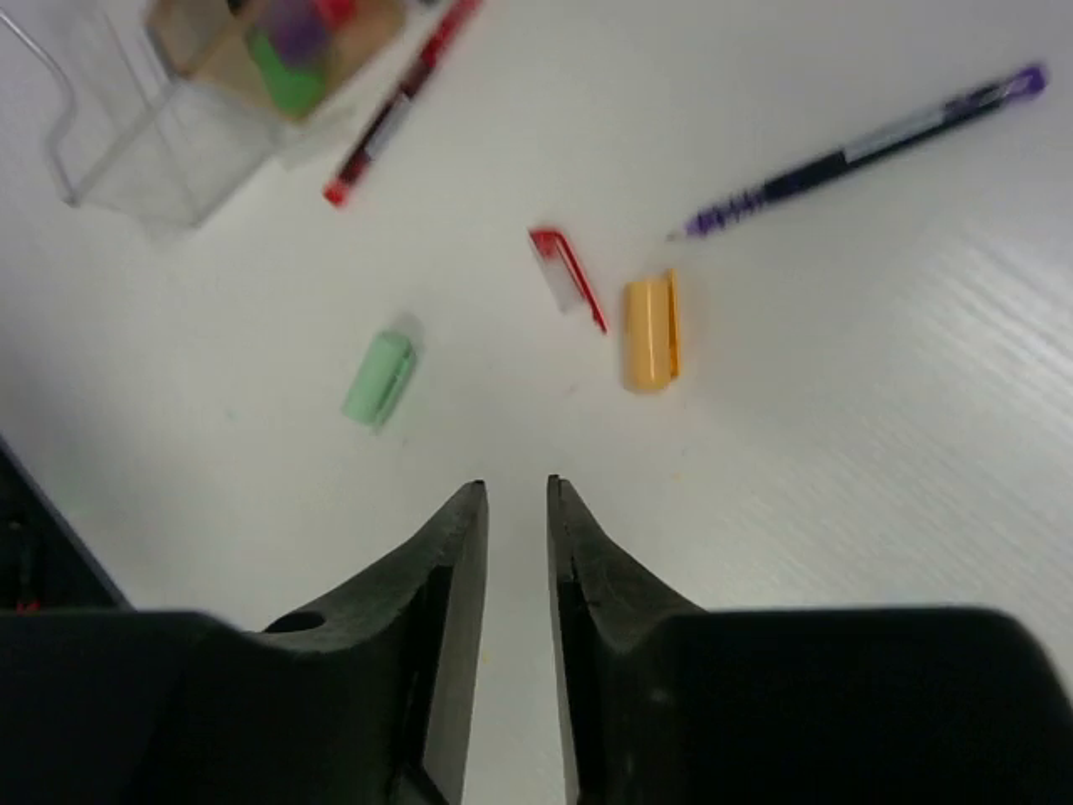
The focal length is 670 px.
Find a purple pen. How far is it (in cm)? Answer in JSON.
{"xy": [864, 153], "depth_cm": 21.7}
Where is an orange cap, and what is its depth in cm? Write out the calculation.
Location: (649, 334)
Edges: (652, 277), (652, 393)
Size in the image = 393 - 277 = 116 px
True size ~ 4.1 cm
Depth = focal length * true size / size in the image = 670 * 4.1 / 116 = 23.7 cm
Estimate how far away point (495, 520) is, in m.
0.280
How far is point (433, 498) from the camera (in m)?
0.292
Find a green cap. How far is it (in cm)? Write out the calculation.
Location: (383, 374)
Edges: (361, 422), (403, 334)
Size in the image = sqrt((403 - 361)**2 + (422 - 334)**2) = 98 px
True size ~ 4.2 cm
Depth = focal length * true size / size in the image = 670 * 4.2 / 98 = 28.7 cm
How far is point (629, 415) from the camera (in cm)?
25.7
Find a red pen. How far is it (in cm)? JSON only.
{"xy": [401, 101], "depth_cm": 28.7}
